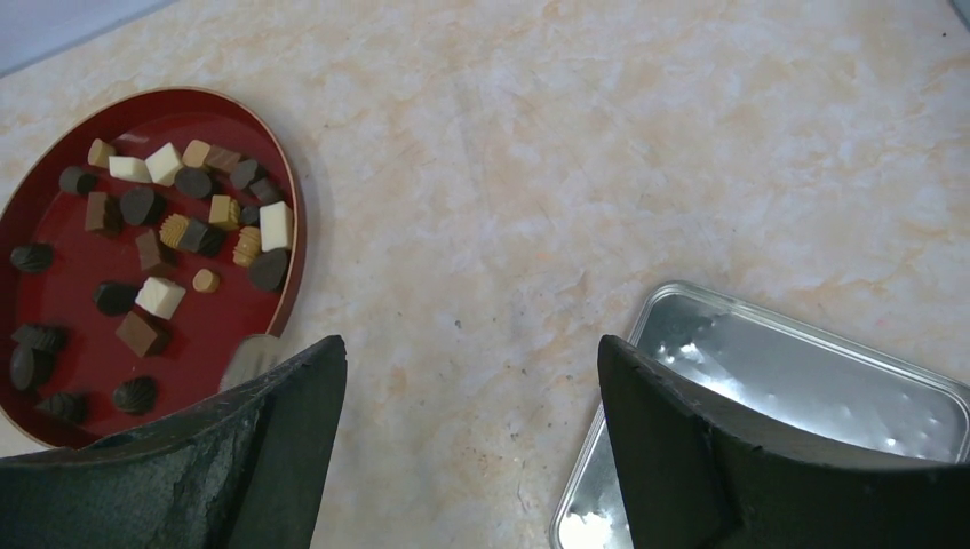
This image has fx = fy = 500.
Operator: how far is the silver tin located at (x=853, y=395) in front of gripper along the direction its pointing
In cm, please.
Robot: 4.9 centimetres
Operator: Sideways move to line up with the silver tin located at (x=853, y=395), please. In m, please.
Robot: 0.216 metres right
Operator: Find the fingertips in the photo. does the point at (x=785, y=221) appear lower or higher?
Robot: higher
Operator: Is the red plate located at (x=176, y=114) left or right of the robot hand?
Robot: left
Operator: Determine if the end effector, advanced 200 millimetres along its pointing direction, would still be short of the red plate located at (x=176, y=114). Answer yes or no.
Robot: yes
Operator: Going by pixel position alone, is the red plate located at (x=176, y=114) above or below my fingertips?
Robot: above
